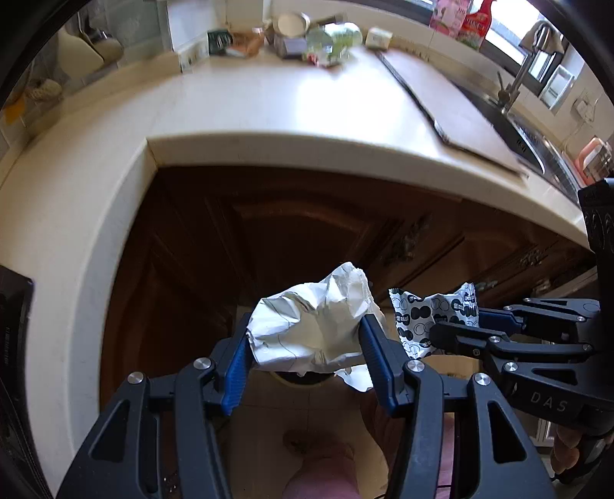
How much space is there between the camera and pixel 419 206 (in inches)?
10.06

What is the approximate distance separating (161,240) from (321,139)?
0.231 m

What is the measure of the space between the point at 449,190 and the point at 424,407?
23.9 centimetres

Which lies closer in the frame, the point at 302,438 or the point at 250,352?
the point at 250,352

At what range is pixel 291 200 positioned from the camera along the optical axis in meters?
0.277

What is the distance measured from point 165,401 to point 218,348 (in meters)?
0.033

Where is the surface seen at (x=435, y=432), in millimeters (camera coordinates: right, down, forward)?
(34, 46, 43)

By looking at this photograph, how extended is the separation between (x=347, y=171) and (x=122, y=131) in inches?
10.20

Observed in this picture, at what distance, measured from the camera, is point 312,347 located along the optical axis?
0.112 meters

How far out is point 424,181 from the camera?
213 millimetres

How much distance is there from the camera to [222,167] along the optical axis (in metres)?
0.222

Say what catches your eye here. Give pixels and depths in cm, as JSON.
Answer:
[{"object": "crumpled white paper", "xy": [311, 319], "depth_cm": 11.3}]

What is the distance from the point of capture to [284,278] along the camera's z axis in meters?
0.547

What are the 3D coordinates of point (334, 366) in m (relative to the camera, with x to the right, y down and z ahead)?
(0.015, 0.055, 0.112)

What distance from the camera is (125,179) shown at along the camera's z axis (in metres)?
0.153

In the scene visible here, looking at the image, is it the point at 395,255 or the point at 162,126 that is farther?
the point at 395,255

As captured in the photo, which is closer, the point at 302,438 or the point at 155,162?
the point at 155,162

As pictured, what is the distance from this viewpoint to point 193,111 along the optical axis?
192 mm
